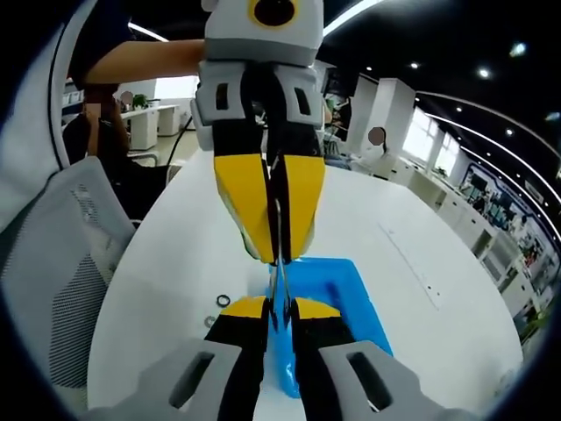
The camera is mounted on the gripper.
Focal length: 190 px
* **the point at column 434, row 148 depth estimate (m):** 3.674
* **distance from camera to the point at column 296, row 69 (m):** 0.105
* **further back: the point at column 134, row 268 or the point at column 370, row 281:** point at column 370, row 281
